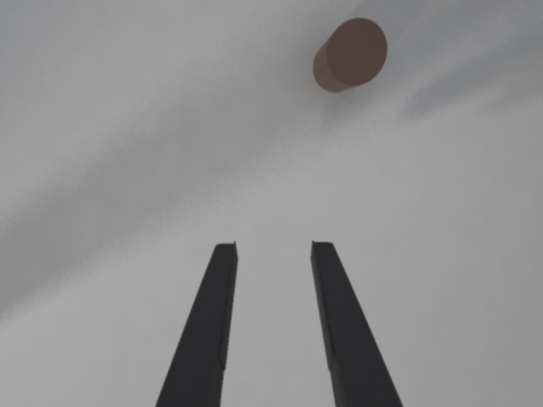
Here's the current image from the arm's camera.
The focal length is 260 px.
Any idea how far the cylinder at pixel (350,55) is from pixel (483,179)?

around 10.8cm

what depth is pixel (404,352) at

around 18.5cm

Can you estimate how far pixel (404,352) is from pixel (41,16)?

around 28.1cm

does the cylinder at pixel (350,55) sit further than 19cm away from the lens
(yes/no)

no

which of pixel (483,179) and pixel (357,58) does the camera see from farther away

pixel (483,179)

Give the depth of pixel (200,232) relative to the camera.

around 15.1cm

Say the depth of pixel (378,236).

around 15.6cm

